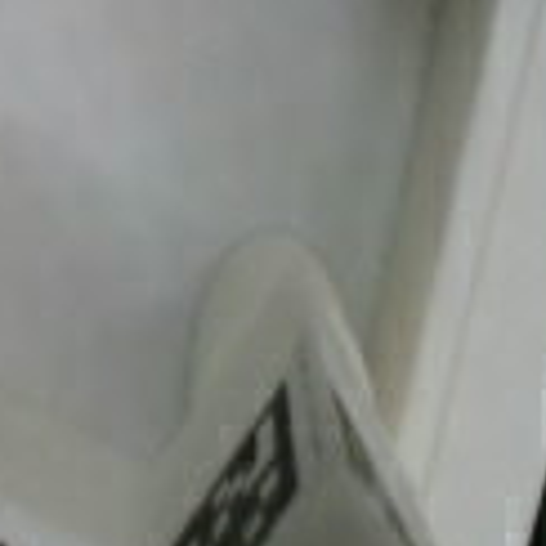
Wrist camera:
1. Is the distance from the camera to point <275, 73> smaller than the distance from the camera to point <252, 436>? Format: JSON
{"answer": false}
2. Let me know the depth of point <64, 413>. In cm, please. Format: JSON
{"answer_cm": 14.5}
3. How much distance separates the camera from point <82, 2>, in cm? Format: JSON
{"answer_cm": 13.3}
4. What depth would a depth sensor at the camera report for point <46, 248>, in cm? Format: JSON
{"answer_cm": 14.0}
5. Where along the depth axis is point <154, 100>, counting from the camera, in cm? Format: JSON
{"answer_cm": 13.8}
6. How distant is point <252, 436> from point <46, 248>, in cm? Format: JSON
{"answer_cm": 6.6}
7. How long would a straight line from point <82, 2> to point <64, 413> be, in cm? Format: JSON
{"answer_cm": 4.7}
